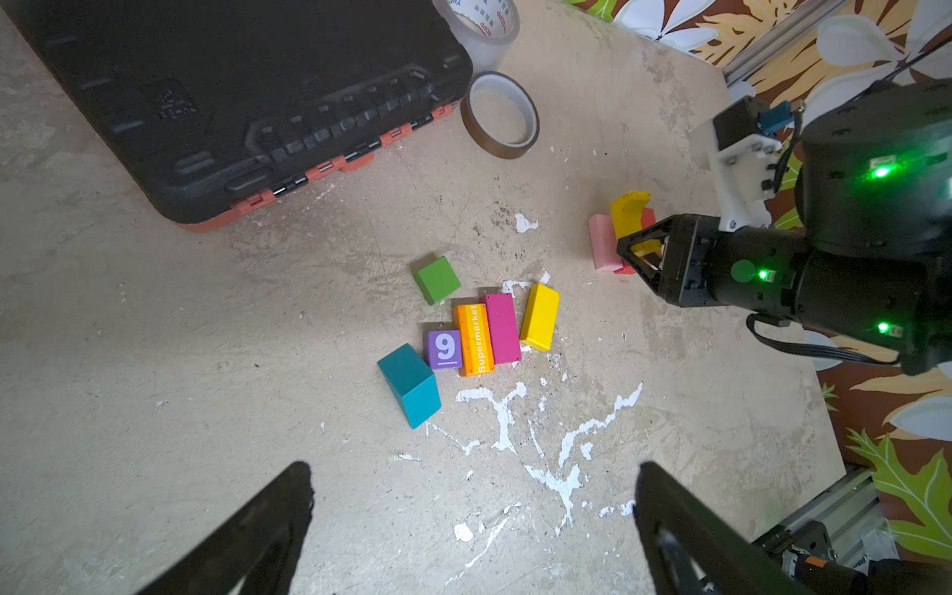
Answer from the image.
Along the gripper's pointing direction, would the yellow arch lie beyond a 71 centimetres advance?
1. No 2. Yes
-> 1.
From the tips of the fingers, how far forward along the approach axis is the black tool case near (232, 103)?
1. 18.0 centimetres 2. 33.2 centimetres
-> 1.
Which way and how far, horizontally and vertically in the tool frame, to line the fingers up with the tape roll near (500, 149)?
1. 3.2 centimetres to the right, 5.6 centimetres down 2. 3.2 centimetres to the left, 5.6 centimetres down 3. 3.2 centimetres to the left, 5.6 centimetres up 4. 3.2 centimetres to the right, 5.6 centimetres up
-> 4.
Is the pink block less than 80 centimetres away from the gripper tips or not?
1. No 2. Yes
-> 2.
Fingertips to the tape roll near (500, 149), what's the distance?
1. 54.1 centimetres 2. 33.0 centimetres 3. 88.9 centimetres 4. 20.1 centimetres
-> 2.
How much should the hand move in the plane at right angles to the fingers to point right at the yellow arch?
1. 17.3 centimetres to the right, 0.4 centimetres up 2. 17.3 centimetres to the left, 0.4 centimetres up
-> 1.
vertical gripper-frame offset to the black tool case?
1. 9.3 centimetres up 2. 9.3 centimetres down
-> 1.
